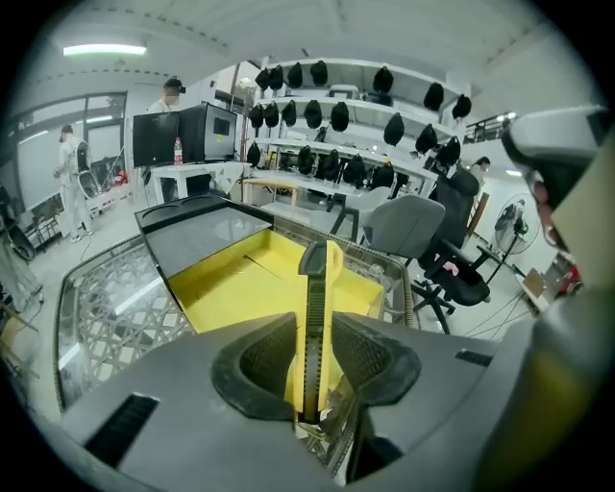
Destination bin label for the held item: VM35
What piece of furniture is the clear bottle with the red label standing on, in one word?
Table

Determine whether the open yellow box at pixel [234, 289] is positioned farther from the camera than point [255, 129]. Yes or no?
No.

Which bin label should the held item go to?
The held item should go to bin VM35.

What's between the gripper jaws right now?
The gripper is holding a long yellow and black object upright between its jaws.

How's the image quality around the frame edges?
Fisheye distortion with dark, vignetted corners

